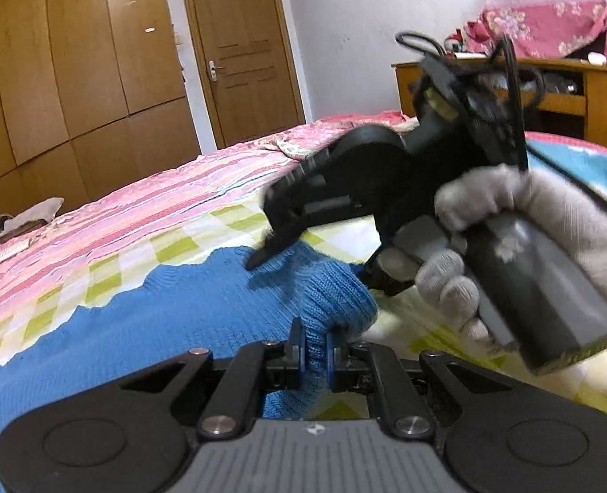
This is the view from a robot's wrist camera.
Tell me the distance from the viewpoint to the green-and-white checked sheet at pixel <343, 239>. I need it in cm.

36.6

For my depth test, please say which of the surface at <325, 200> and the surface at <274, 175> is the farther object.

surface at <274, 175>

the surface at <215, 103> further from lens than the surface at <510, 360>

yes

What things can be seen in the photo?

A blue knitted cloth, patterned bedding, a gloved hand, black gripping devices, a brown door, brown panels and a wooden desk or table.

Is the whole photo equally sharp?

No, the device held on the right looks somewhat blurred, while the blue knit in the middle is clearer.

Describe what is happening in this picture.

Black gripper jaws at the bottom and a black handheld device held by a gloved hand meet at a blue knitted cloth on a bed-like surface in a room.

